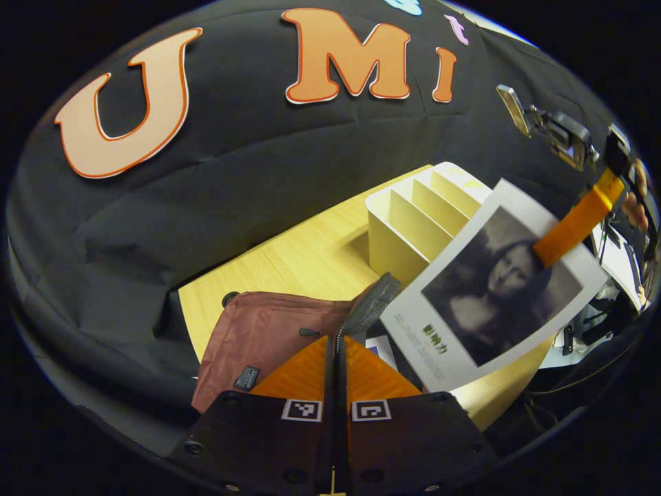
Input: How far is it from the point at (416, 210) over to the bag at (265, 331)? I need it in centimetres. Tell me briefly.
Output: Around 37.5 centimeters, point to point.
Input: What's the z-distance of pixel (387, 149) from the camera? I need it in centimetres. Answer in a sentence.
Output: Pixel (387, 149) sits about 60.0 centimeters away.
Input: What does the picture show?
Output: A gripper is at a reddish zippered bag on a wooden table, with a white divided organizer, another gripper holding a Mona Lisa print, and large letters on a black cloth behind.
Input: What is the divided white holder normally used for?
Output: It is normally used for keeping papers, files or small items sorted.
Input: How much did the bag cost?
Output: Can't tell from the photo.
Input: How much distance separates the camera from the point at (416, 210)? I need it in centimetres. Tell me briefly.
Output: Approximately 41.3 centimeters.
